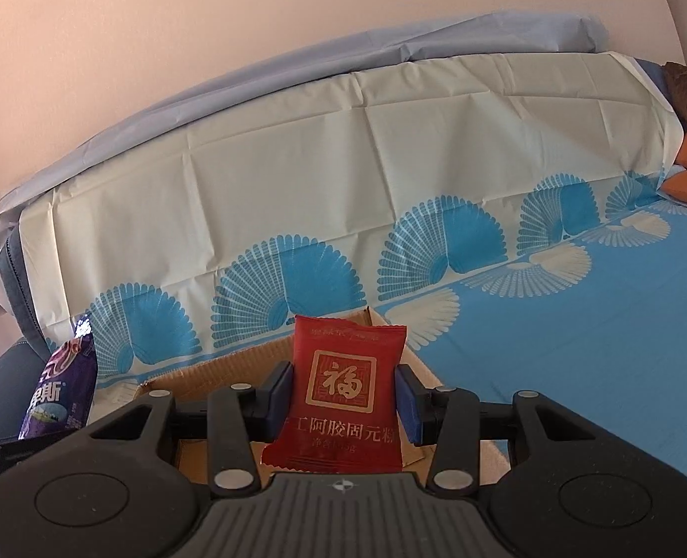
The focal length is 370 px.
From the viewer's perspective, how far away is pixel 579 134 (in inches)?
26.73

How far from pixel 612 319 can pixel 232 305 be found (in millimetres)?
594

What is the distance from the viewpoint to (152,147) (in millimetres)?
569

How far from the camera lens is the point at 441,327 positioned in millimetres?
544

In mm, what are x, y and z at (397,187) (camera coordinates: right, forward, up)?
(95, 635, 161)

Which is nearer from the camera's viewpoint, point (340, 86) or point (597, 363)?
point (597, 363)

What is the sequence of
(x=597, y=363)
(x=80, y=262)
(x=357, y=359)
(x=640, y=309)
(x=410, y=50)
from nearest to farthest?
(x=357, y=359), (x=597, y=363), (x=640, y=309), (x=80, y=262), (x=410, y=50)

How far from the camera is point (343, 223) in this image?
627mm

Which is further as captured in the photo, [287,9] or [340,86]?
[287,9]

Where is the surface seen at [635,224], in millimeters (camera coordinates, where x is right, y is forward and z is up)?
(663, 647, 125)

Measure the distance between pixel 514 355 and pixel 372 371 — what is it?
374 mm

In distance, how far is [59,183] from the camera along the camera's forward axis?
1.781 feet

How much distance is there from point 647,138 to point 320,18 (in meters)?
0.92

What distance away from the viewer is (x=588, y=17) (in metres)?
0.68

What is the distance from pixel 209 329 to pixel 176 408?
0.55m

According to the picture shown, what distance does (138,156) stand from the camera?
0.57m

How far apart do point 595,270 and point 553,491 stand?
25.39 inches

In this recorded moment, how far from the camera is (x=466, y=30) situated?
67.5 centimetres

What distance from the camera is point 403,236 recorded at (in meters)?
0.65

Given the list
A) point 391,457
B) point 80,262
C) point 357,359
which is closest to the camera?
point 391,457

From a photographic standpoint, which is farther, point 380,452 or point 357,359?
point 357,359

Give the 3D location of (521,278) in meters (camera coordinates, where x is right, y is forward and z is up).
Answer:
(0.313, 0.603, 0.002)

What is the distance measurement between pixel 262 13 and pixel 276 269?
0.58 m
